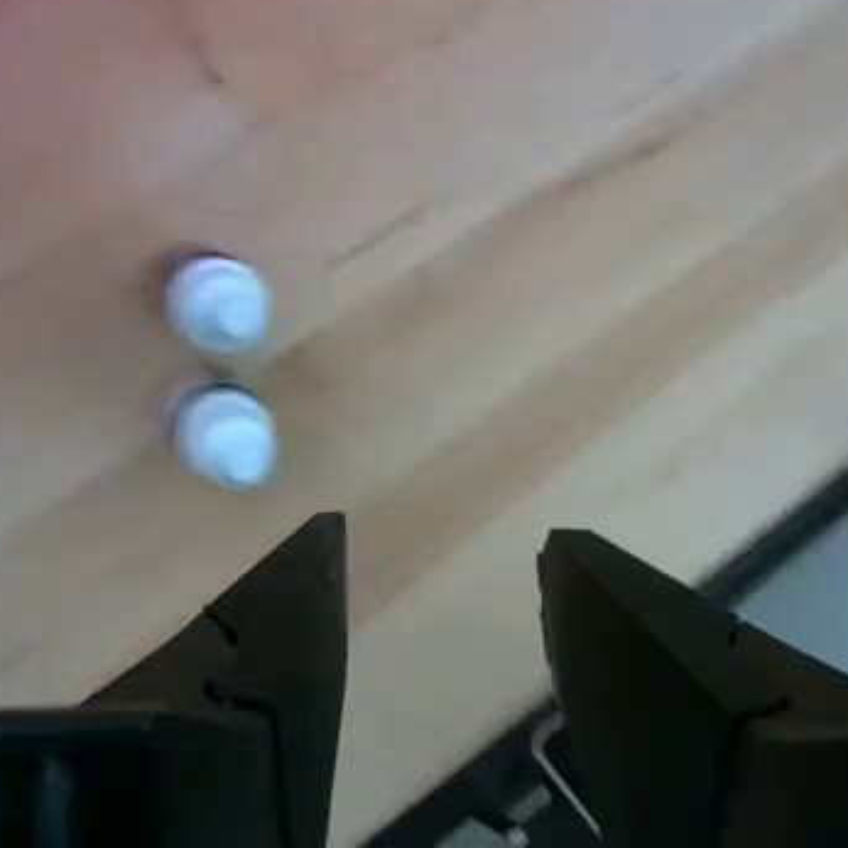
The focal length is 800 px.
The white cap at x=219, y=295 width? 1.9cm.
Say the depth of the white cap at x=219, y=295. 14.4cm.
